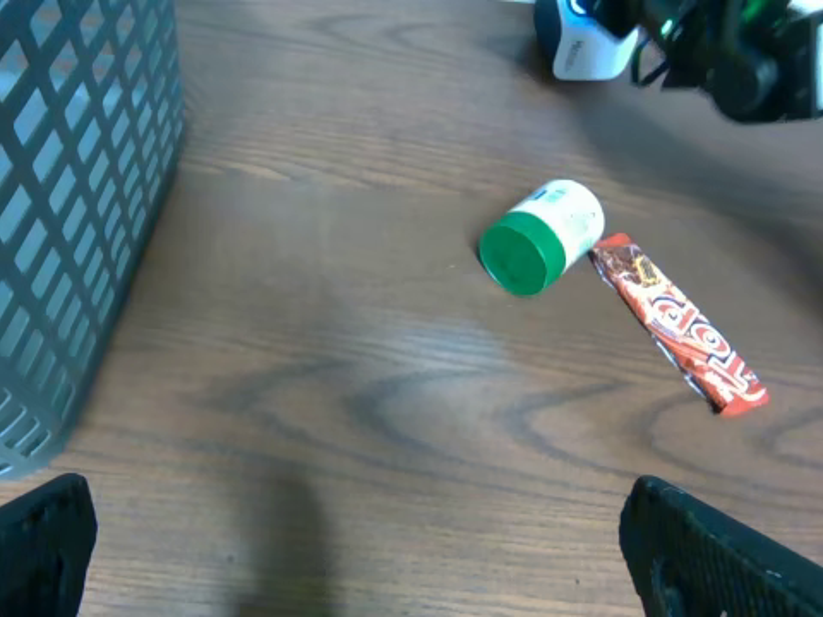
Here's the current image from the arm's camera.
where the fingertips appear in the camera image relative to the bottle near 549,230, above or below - below
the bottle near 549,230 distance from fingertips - 0.37 meters
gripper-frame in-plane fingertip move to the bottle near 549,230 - right 0.15 meters, down 0.06 meters
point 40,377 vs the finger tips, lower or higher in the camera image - higher
